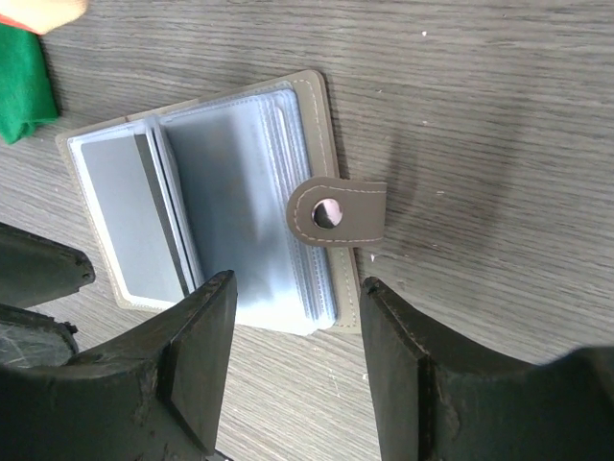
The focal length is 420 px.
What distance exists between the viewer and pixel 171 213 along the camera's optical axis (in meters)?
0.188

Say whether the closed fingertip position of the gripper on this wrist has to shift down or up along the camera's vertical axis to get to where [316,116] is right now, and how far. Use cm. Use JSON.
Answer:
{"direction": "up", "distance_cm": 6.0}

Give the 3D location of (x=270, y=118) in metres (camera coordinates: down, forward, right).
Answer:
(-0.040, 0.150, -0.013)

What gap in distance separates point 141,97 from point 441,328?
6.53 inches

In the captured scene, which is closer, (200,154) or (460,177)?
(460,177)

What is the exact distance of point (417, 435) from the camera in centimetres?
7.5

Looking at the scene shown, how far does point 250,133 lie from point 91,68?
104 mm

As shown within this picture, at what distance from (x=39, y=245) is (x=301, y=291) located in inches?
3.80

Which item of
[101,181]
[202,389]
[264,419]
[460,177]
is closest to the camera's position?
[202,389]

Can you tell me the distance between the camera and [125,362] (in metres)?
0.072

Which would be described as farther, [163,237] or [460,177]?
[163,237]

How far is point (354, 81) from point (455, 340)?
0.091 m

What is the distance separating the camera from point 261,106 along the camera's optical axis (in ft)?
0.493

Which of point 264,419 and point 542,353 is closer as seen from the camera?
point 542,353

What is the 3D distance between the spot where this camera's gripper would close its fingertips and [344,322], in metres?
0.039

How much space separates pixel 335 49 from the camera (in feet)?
0.456

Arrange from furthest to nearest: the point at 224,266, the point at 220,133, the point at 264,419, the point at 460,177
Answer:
the point at 264,419 → the point at 224,266 → the point at 220,133 → the point at 460,177

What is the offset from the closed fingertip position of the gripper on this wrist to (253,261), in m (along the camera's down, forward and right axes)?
(-0.007, 0.023, -0.018)

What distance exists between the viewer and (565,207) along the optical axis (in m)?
0.121

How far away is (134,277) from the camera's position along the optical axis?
221 millimetres

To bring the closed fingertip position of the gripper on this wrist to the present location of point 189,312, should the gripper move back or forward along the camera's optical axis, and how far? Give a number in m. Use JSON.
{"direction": "back", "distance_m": 0.045}

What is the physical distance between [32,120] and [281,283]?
0.518 ft

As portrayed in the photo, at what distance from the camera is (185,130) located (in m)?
0.171

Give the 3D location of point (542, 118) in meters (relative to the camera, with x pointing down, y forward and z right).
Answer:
(-0.031, 0.117, 0.066)

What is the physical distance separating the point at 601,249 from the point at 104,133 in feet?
0.670

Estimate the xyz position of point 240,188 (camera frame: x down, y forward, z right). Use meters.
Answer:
(-0.016, 0.164, -0.026)

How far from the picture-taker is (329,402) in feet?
0.654
